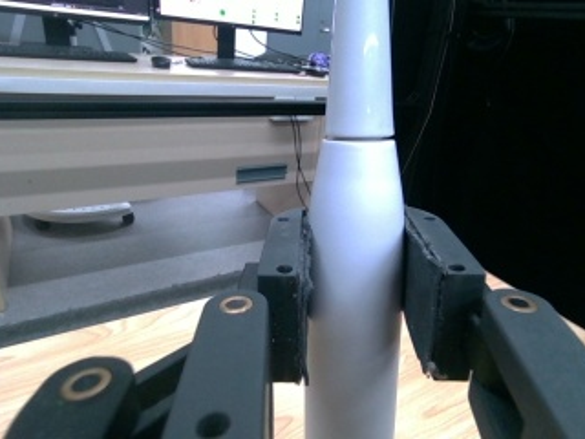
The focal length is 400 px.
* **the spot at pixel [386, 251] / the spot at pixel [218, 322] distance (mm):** 43
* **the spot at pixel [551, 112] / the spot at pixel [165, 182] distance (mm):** 1213
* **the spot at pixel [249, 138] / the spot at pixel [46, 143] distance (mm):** 630
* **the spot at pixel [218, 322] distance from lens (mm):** 66
